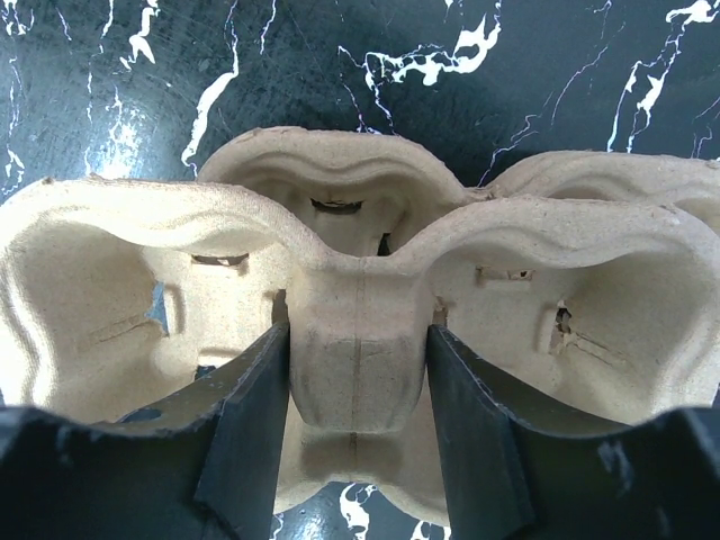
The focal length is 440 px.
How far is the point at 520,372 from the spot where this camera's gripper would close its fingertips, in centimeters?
6.6

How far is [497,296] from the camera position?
0.15 meters

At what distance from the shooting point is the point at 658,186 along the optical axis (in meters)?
0.15

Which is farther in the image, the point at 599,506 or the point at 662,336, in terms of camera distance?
the point at 662,336

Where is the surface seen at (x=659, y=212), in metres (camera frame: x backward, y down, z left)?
(-0.111, -0.016, -0.075)

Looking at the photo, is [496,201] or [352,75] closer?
[496,201]

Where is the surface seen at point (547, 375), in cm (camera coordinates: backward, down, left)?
(-16.5, 3.8, -6.9)

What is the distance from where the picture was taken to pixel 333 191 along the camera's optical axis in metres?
0.17

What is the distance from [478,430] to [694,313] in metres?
0.08

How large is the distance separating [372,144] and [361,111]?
0.07 meters

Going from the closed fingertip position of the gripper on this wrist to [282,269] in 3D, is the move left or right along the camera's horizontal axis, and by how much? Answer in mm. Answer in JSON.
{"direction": "left", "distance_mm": 27}

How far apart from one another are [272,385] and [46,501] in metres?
0.07

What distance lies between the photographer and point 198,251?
5.23 inches

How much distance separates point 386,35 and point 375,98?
0.091ft

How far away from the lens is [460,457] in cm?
9.7

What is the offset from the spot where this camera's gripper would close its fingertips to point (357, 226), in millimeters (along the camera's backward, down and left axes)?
(-48, -41, 1)

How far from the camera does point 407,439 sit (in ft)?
0.46

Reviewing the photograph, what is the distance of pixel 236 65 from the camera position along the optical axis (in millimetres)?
203

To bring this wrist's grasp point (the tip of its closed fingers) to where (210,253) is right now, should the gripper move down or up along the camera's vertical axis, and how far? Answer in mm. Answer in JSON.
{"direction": "up", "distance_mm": 26}

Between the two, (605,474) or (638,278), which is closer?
(605,474)

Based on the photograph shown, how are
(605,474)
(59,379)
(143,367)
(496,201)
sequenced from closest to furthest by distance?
(605,474) < (496,201) < (59,379) < (143,367)

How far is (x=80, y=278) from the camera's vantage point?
13.8 centimetres

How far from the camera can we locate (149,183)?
0.11 meters

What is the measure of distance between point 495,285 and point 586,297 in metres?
0.03

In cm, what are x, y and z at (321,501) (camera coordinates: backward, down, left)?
(-27.5, 14.2, 2.7)

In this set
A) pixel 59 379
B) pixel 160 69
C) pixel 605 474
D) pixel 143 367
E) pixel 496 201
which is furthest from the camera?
pixel 160 69

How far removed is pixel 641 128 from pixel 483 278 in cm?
14.0
